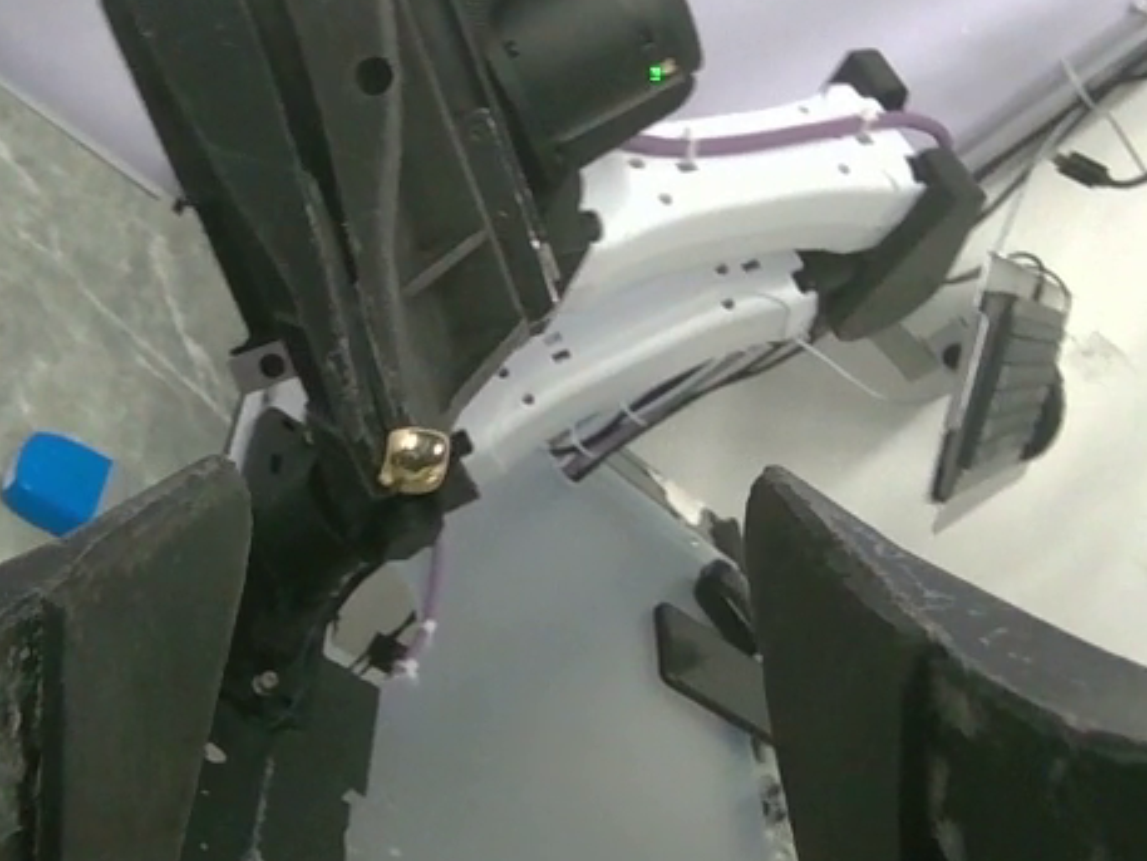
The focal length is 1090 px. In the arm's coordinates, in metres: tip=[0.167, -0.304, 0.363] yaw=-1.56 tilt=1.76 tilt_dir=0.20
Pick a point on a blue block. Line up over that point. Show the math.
Blue block: pixel (64, 473)
Going straight down, the gripper lands: below the picture
Offset right in the picture ~ 0.011 m
Offset up in the picture ~ 0.271 m
Picture right, in the arm's axes = (cos(yaw), sin(yaw)) = (cos(-1.56), sin(-1.56)) = (0.011, -1.000)
Picture up, in the arm's axes = (-sin(yaw), cos(yaw)) = (1.000, 0.011)
Move = offset right * picture right + offset up * picture up = 0.011 * (0.011, -1.000) + 0.271 * (1.000, 0.011) = (0.271, -0.008) m
Target = tip + move = (0.167, -0.304) + (0.271, -0.008) = (0.438, -0.312) m
Length of the move = sqrt(0.271**2 + (-0.008)**2) = 0.271 m
Lined up before the move (within 0.02 m)? 0.271 >= 0.02, so no
